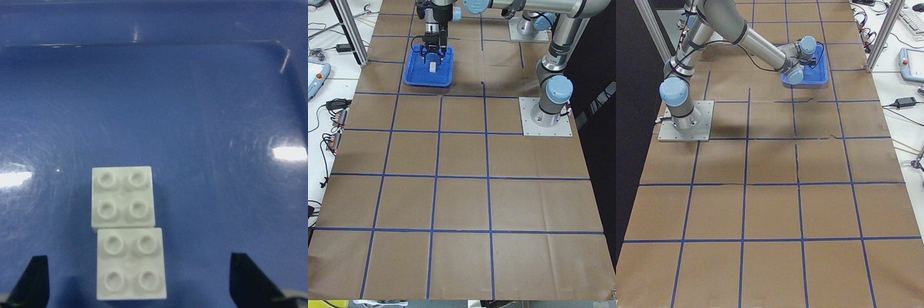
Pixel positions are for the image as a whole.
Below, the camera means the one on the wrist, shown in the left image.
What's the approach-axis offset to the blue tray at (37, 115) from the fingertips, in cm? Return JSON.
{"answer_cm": 4.5}
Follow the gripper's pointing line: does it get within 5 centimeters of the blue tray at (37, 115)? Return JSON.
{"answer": false}
